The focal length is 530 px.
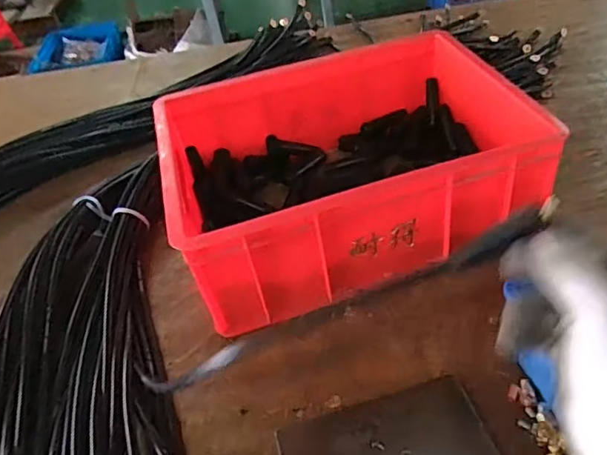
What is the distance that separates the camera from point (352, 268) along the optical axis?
0.555m

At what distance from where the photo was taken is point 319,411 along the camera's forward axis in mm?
497

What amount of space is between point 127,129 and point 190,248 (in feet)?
1.567

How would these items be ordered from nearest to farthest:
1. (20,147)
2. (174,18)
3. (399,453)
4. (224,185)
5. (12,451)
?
(399,453) < (12,451) < (224,185) < (20,147) < (174,18)

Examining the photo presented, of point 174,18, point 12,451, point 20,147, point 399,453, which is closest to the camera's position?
point 399,453

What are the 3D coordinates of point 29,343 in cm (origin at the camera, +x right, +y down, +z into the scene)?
(-28.5, 12.1, 56.8)

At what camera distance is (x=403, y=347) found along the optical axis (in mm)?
531

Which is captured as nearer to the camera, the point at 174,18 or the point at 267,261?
the point at 267,261

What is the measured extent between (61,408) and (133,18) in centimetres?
233.3

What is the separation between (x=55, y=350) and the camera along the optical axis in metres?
0.563

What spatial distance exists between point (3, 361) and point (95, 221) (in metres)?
0.200

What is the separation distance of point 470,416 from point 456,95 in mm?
433

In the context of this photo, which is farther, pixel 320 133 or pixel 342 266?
pixel 320 133

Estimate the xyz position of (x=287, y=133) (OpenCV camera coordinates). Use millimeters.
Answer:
(-21, -132, 739)

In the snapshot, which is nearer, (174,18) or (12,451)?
(12,451)

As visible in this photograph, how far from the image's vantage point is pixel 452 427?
1.454ft

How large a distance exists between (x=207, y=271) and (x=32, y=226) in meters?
0.396

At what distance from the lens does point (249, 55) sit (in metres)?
1.008

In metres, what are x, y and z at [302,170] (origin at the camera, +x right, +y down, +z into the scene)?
(0.000, -0.078, 0.733)

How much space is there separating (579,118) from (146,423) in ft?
2.307

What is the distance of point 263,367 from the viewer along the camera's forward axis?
0.534 metres

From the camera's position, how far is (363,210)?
518 millimetres

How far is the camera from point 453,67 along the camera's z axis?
2.298 feet
